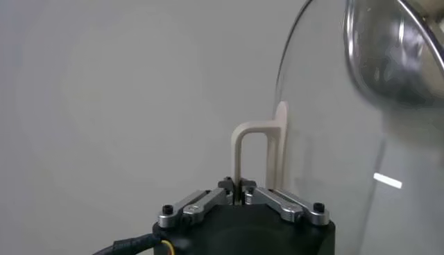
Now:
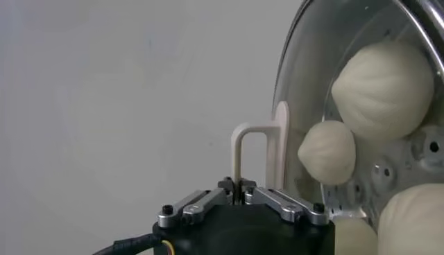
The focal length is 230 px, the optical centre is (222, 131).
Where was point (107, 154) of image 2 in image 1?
[148, 50]
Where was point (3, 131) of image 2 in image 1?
[48, 21]
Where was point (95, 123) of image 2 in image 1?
[139, 17]
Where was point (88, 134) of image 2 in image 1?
[131, 28]
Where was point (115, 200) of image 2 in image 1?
[150, 102]
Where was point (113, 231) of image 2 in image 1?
[143, 137]
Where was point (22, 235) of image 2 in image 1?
[53, 135]
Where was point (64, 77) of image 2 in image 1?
out of view
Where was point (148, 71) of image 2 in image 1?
out of view
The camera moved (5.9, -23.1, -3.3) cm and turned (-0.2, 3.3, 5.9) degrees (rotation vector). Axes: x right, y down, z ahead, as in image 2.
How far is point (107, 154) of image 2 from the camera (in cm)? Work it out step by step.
In image 1: (148, 50)
Lens distortion: small
With the camera's turn undone = (148, 50) rotated by (0.2, -3.3, -5.9) degrees = (125, 56)
Parallax in y = 56 - 154 = -98 px
Pixels from centre = 56 - 131 = -75 px
Depth = (focal length · move down - pixels from centre · move ahead) / parallax = (230 · (-23.1) - (-75) · (-3.3)) / (-98) = (-5313 - 247.5) / (-98) = -5560.5 / (-98) = 56.7 cm
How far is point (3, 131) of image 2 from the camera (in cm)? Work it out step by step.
In image 1: (48, 21)
Lens distortion: small
With the camera's turn undone = (48, 21) rotated by (0.2, -3.3, -5.9) degrees = (15, 35)
Parallax in y = 35 - 131 = -96 px
Pixels from centre = 35 - 131 = -96 px
Depth = (focal length · move down - pixels from centre · move ahead) / parallax = (230 · (-23.1) - (-96) · (-3.3)) / (-96) = (-5313 - 316.8) / (-96) = -5629.8 / (-96) = 58.6 cm
